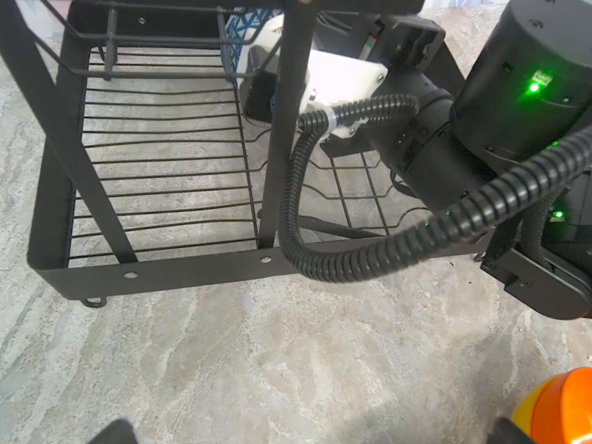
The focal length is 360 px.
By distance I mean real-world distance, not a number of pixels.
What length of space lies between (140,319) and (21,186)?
16.5 cm

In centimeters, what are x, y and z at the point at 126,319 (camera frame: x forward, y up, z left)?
(29.8, -7.4, 13.7)

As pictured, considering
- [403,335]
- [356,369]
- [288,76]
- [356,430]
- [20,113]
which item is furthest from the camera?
[20,113]

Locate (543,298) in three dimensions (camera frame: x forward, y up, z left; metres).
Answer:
(0.210, -0.043, -0.149)

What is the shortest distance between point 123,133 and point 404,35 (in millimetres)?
291

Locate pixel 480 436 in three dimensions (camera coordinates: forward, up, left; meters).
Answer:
(0.294, -0.169, -0.155)

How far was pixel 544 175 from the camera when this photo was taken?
0.095 meters

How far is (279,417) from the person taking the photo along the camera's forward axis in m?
0.280

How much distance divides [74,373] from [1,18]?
24.3cm

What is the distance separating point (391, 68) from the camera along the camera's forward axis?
24.4 cm

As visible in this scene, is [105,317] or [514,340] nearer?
[105,317]

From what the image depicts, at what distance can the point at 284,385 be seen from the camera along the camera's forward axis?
29.1 centimetres

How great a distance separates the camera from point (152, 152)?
0.376 m

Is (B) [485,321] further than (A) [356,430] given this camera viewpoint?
Yes

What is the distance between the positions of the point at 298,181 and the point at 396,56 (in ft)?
0.395

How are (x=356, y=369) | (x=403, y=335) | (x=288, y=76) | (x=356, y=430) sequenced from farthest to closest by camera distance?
(x=403, y=335) > (x=356, y=369) > (x=356, y=430) > (x=288, y=76)

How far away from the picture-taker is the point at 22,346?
0.914 feet

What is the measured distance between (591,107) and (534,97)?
2.5 centimetres

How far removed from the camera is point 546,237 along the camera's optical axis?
205 millimetres

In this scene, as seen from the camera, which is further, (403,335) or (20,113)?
(20,113)

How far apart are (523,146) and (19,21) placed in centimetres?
20.9

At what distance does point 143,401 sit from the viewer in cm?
27.2

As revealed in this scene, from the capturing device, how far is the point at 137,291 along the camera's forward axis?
0.296 metres
